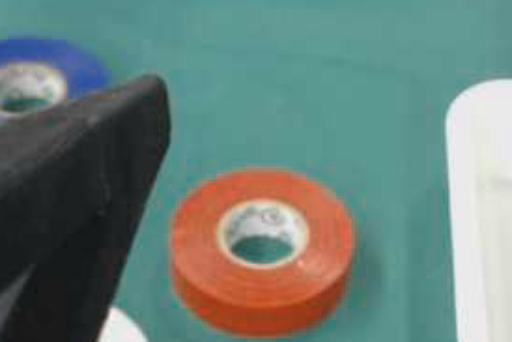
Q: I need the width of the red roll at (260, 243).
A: around 69 millimetres
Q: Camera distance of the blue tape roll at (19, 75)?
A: around 531 millimetres
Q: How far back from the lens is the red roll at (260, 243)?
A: around 493 millimetres
